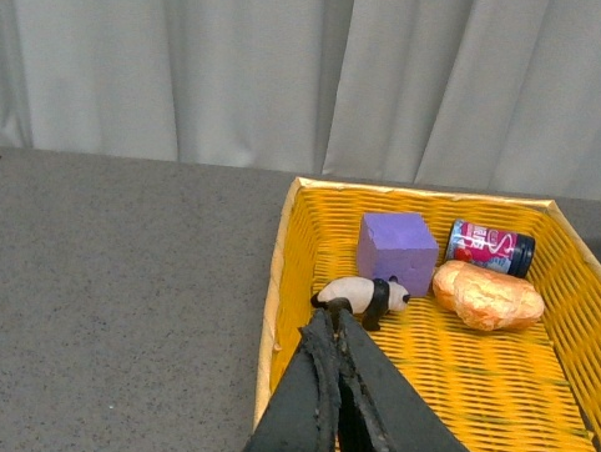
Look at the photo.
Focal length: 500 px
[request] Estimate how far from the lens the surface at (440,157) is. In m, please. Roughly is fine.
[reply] 0.66 metres
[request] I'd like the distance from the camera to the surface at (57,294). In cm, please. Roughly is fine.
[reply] 45 centimetres
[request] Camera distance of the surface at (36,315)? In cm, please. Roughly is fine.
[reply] 43 centimetres
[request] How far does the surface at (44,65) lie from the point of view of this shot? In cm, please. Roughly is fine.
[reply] 61 centimetres
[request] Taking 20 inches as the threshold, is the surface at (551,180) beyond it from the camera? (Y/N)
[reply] Y
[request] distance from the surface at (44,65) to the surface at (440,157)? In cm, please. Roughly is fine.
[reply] 52 centimetres
